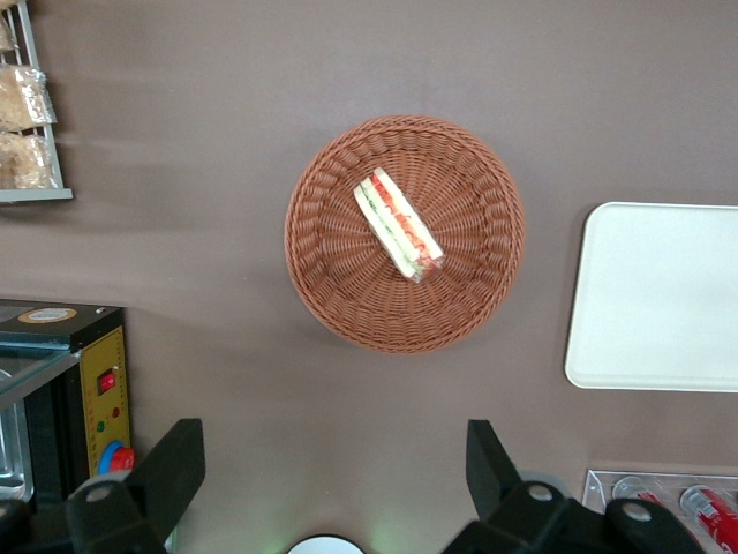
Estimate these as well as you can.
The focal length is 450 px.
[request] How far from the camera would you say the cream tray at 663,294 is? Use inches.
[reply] 24.3
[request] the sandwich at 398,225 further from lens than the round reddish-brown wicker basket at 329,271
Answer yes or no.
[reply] No
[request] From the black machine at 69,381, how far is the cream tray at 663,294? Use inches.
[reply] 30.2
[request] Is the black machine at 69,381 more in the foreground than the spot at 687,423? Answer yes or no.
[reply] Yes
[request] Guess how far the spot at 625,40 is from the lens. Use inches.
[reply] 21.4
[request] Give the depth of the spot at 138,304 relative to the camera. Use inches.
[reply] 24.4
